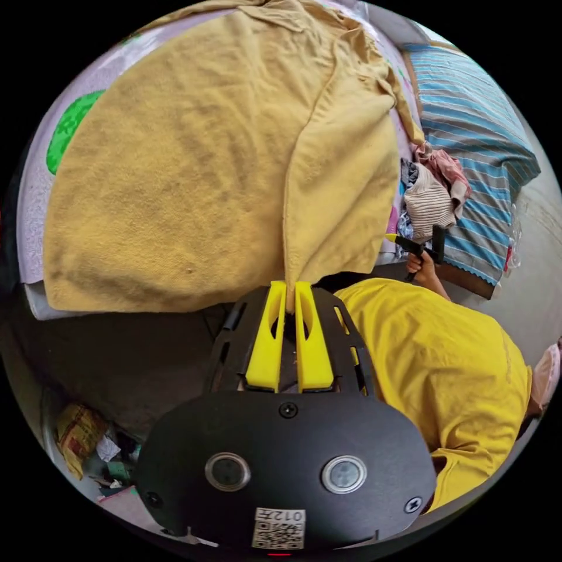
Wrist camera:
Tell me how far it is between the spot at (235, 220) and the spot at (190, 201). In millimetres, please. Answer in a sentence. I get 47 millimeters.
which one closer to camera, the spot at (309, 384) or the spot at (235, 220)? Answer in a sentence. The spot at (309, 384) is nearer the lens.
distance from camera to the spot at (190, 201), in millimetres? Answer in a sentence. That's 115 millimeters.
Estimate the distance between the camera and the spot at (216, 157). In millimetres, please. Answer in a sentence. I'd say 110 millimeters.
